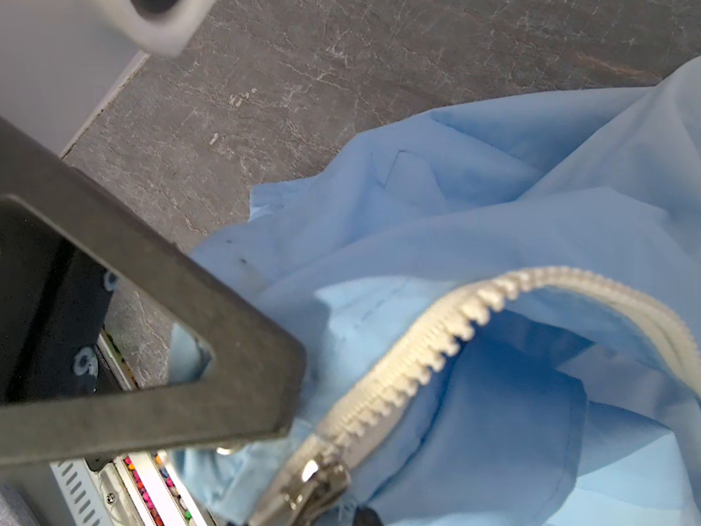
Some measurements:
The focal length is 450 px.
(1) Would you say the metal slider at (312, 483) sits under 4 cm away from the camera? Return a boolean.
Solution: False
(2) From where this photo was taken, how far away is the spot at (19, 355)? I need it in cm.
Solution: 8.8 cm.
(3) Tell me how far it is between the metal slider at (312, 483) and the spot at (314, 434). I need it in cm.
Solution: 0.8 cm.
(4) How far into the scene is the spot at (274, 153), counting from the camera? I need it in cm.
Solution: 47.5 cm.
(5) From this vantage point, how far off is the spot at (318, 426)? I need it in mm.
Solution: 82 mm.
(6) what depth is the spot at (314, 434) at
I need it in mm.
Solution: 82 mm.
